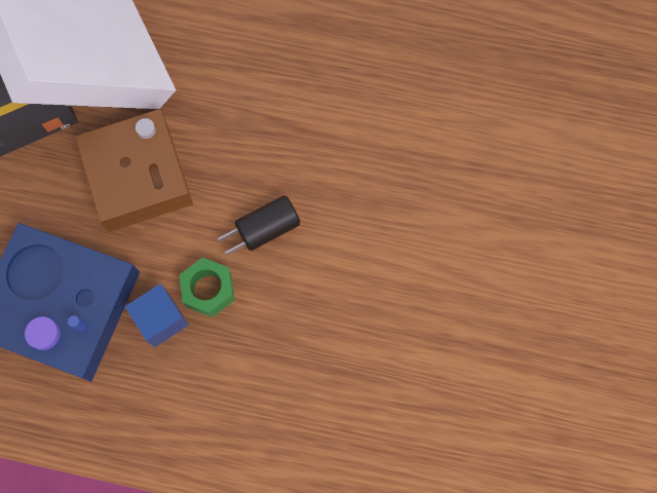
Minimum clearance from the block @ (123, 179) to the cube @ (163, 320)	6.4 cm
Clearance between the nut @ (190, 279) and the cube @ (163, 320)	0.6 cm
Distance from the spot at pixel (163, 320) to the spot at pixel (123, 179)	12.1 cm
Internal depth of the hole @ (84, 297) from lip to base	0.4 cm
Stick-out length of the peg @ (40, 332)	0.8 cm
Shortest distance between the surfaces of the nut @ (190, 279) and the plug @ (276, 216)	1.0 cm
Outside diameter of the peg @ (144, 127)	1.5 cm
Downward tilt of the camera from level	74 degrees
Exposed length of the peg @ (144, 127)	0.6 cm
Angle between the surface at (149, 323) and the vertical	90 degrees
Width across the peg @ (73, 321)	0.8 cm
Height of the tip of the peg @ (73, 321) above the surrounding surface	1.9 cm
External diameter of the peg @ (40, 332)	2.4 cm
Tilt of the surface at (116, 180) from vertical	90 degrees
